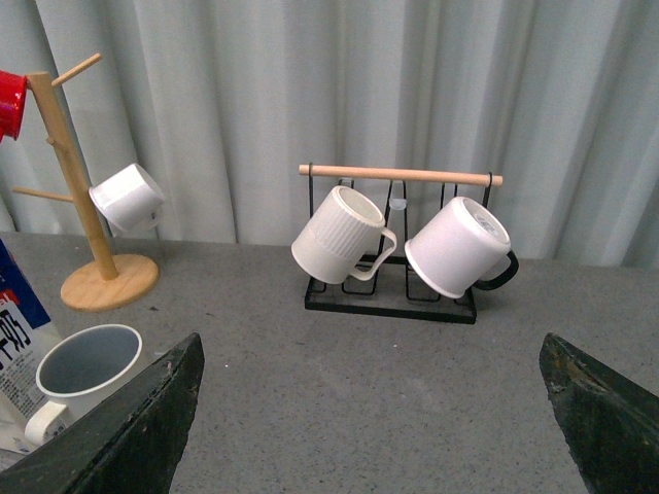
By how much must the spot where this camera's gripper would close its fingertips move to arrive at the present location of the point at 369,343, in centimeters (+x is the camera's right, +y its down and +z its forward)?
(3.9, 8.8, 39.4)

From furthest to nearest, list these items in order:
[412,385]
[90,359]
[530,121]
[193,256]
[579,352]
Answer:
[193,256], [530,121], [412,385], [90,359], [579,352]

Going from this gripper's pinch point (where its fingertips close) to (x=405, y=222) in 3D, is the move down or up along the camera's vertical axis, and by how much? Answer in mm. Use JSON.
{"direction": "up", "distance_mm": 59}

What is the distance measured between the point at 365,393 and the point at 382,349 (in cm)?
6.9

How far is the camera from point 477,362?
18.38 inches

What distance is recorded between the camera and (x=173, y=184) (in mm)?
643

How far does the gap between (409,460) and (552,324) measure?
0.281 metres

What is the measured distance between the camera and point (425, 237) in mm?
479

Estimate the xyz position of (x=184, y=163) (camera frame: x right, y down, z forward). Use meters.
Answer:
(-0.221, -0.135, 0.622)

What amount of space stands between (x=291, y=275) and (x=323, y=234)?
0.518 ft

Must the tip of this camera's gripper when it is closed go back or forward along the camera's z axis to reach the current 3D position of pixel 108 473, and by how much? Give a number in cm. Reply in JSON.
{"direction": "back", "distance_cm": 3.7}

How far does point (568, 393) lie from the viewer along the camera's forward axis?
0.088 meters

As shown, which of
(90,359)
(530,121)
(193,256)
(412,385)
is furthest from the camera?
(193,256)

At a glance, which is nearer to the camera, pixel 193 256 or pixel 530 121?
pixel 530 121

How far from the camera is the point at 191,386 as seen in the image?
90mm

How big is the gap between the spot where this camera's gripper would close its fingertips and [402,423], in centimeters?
33.7

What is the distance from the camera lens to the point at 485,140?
1.928 ft

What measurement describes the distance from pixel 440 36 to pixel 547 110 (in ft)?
0.596

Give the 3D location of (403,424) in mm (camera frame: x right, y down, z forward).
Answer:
(71, 168, 397)

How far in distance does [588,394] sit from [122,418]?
8.8 cm

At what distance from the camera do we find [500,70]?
53.7 centimetres

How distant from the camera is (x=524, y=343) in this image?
1.618 feet

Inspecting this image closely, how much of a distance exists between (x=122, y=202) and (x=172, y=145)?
133 mm

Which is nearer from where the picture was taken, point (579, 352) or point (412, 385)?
point (579, 352)

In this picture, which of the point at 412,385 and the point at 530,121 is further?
the point at 530,121

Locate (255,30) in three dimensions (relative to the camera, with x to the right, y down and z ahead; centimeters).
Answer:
(-9.7, -28.9, 53.1)

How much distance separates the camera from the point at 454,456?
36.9 cm
